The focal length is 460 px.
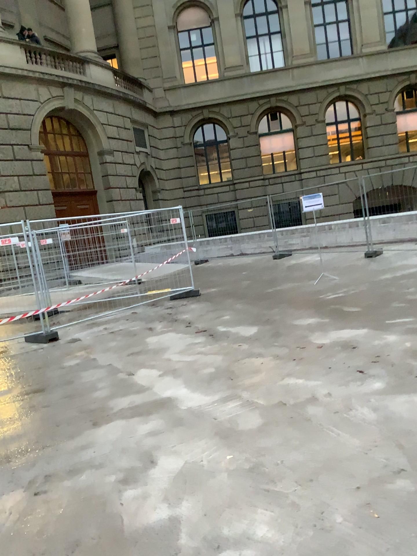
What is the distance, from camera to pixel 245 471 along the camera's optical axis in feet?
8.62

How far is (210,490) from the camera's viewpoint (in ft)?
8.14

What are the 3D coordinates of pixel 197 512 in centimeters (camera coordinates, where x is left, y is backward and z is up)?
(5, -231, -120)

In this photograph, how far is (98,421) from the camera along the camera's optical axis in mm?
3699

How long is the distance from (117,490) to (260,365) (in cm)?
220

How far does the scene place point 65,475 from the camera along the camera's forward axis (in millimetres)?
2902

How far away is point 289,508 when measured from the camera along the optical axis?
7.30ft

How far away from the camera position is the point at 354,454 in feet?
8.61

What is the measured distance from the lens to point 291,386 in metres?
3.83

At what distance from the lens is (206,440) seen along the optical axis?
308cm

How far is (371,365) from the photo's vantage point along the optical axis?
4004 millimetres

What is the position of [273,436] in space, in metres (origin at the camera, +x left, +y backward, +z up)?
(-0.43, -3.00, -1.07)

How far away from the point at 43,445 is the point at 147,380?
1341 mm

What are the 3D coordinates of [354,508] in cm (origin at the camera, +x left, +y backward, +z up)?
(-68, -215, -110)
